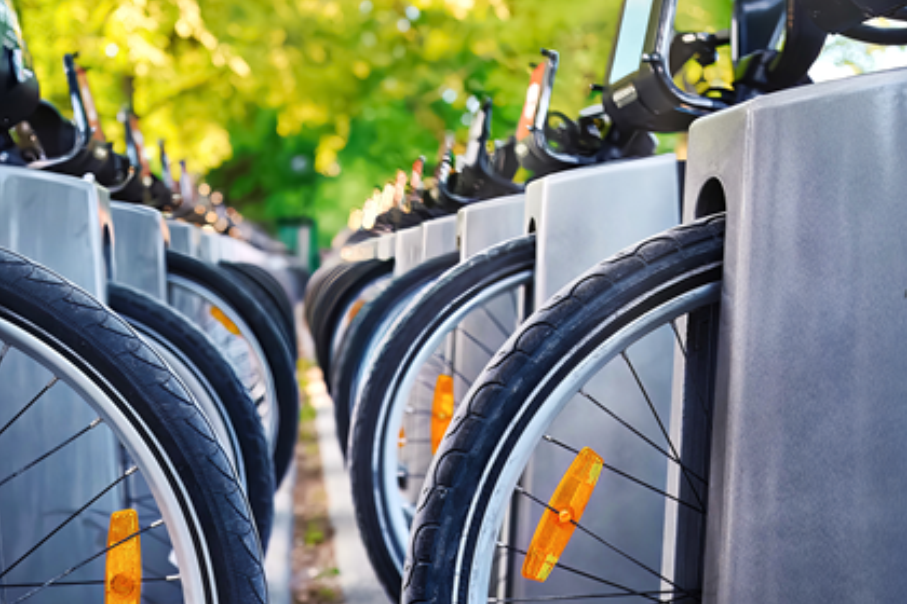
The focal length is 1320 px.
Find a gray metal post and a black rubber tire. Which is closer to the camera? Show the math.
Gray metal post: pixel (59, 486), depth: about 150.7 cm
Black rubber tire: pixel (391, 376), depth: about 176.0 cm
Comparison: 150.7 < 176.0
Answer: gray metal post
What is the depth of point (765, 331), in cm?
104.2
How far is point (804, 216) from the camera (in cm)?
103.6
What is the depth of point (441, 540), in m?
1.062
